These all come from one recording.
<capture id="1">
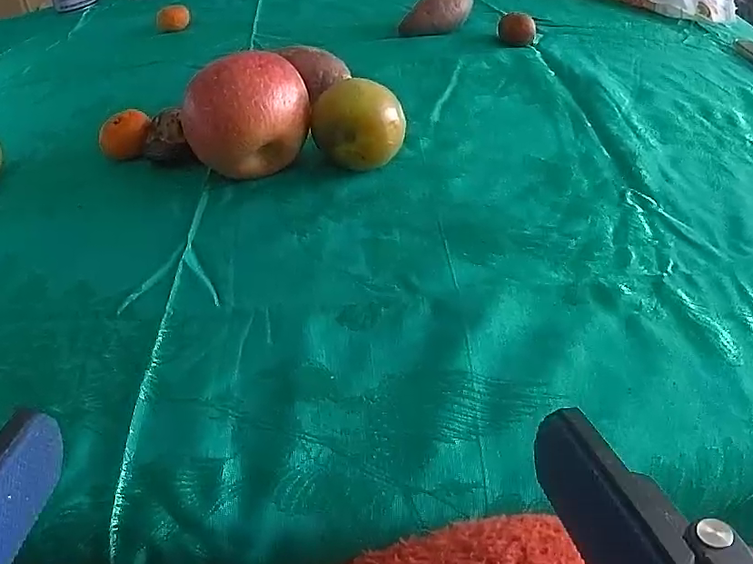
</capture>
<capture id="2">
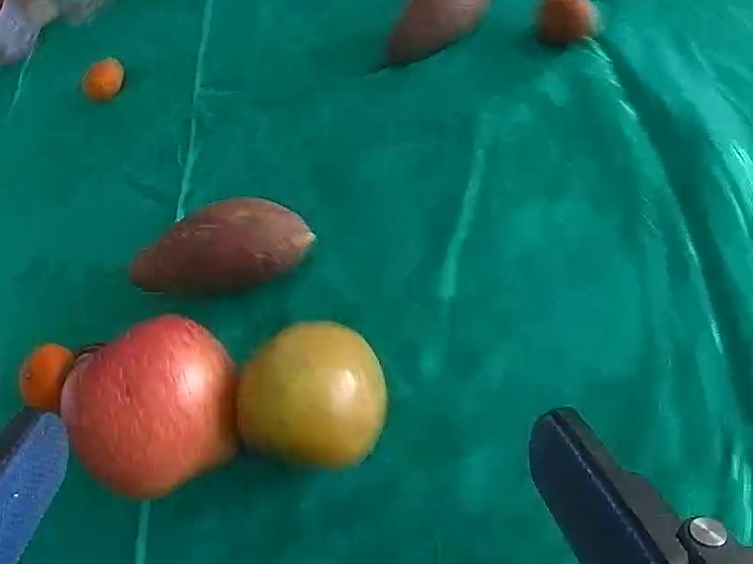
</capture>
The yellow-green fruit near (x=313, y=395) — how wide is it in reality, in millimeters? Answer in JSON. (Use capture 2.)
{"estimate_mm": 50}

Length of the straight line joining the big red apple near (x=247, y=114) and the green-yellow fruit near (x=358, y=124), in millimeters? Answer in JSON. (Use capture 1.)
{"estimate_mm": 55}

